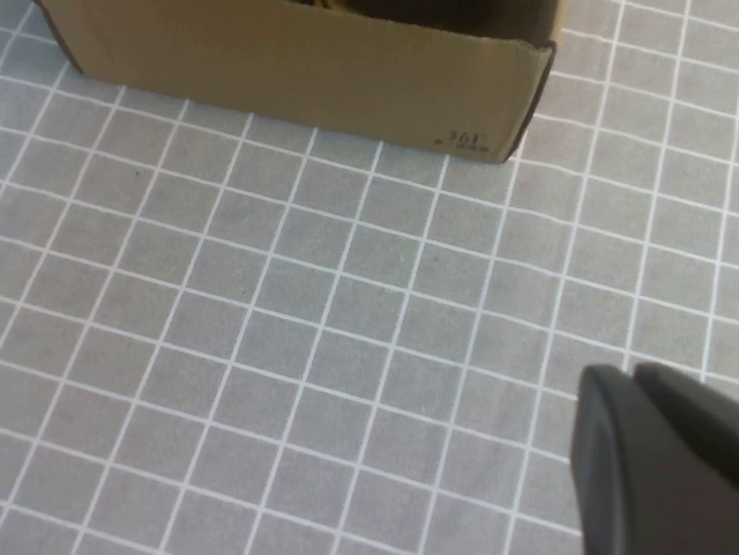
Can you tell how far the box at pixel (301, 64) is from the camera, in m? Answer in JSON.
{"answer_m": 0.432}

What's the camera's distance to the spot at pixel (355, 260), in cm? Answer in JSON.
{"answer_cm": 46.8}

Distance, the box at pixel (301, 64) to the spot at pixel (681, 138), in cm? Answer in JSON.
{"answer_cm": 27.7}

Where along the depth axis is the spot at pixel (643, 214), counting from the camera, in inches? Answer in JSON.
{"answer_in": 18.9}

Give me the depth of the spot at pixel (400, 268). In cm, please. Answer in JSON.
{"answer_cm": 46.6}

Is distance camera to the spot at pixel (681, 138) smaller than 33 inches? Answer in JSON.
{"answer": true}

